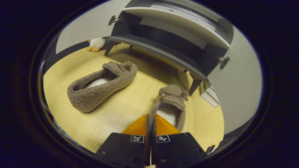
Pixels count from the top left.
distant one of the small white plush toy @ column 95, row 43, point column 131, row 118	the small white plush toy @ column 95, row 43
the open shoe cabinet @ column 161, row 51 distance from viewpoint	24cm
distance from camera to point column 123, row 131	8cm
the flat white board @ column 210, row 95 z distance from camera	32cm
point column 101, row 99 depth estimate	14cm
